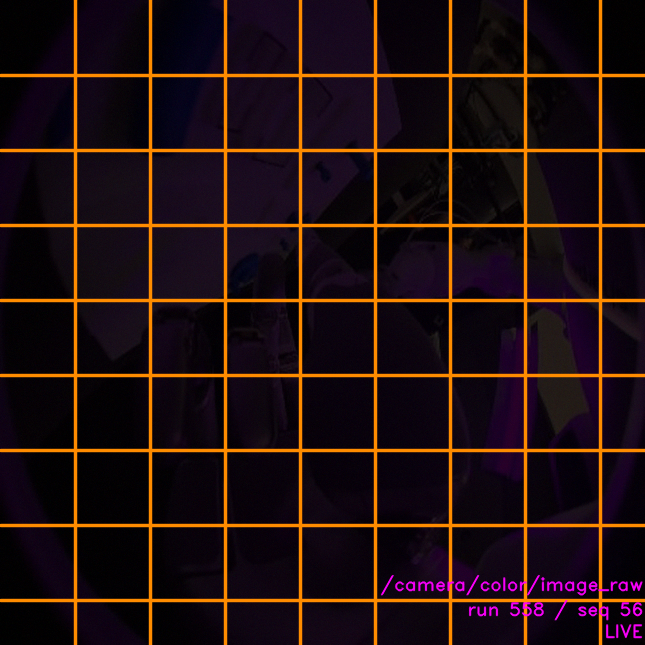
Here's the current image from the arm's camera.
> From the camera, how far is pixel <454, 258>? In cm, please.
Maybe 36.3 cm.
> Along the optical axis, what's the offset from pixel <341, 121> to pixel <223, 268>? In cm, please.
10.7 cm behind.
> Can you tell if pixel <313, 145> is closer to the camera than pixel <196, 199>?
No
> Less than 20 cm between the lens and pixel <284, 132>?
Yes
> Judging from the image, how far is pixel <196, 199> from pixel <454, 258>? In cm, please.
51.2 cm or so.
